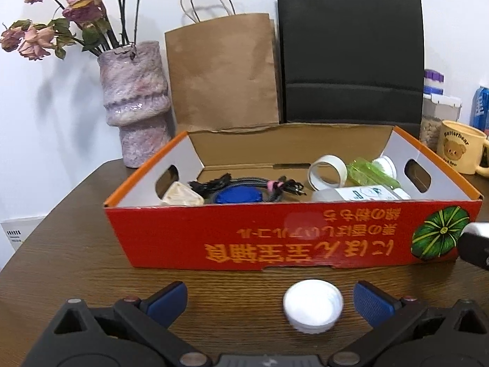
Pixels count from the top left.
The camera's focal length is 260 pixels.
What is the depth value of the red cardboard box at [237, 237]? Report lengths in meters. 0.197 m
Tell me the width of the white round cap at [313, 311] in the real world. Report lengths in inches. 1.6 in
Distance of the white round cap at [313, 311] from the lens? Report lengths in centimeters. 16.7 cm
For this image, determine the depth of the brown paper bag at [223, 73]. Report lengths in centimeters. 41.0 cm
